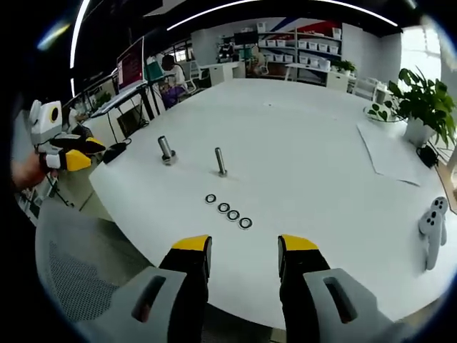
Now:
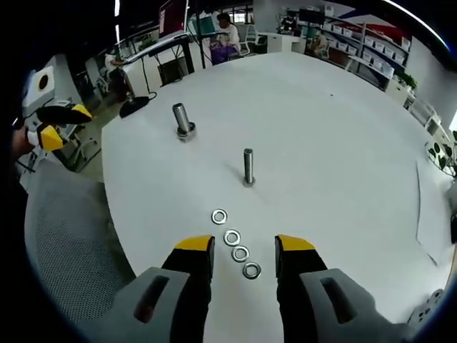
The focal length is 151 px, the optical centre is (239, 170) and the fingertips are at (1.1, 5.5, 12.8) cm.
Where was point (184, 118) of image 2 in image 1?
[167, 147]
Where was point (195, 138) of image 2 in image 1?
[178, 161]
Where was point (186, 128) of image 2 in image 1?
[169, 155]
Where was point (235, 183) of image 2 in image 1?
[213, 177]
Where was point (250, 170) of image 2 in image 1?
[222, 165]
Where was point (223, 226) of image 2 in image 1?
[214, 204]
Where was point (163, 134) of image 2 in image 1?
[150, 164]
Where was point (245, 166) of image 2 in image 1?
[219, 163]
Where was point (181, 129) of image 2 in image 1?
[166, 156]
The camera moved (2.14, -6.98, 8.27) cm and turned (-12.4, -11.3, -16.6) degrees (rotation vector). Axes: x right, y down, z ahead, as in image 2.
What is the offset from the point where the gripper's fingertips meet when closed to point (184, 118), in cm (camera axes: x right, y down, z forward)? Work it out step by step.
Match in image 1: (167, 147)
Lens distortion: too large to triangulate
Estimated depth ≈ 22.7 cm
Right of the camera ≈ -9.1 cm
Down from the camera ≈ -8.5 cm
From the fingertips = (right, down, depth) - fingertips = (-9.1, -8.5, 22.7) - (1.1, 5.5, 12.8) = (-10.2, -14.0, 9.9) cm
Would closing now pinch that exact spot? no
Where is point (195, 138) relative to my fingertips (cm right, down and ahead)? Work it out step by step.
Match in image 1: (178, 161)
Lens distortion: too large to triangulate
Estimated depth ≈ 25.7 cm
Right of the camera ≈ -7.9 cm
Down from the camera ≈ -5.7 cm
From the fingertips = (right, down, depth) - fingertips = (-7.9, -5.7, 25.7) - (1.1, 5.5, 12.8) = (-9.0, -11.2, 12.9) cm
Would closing now pinch that exact spot? no
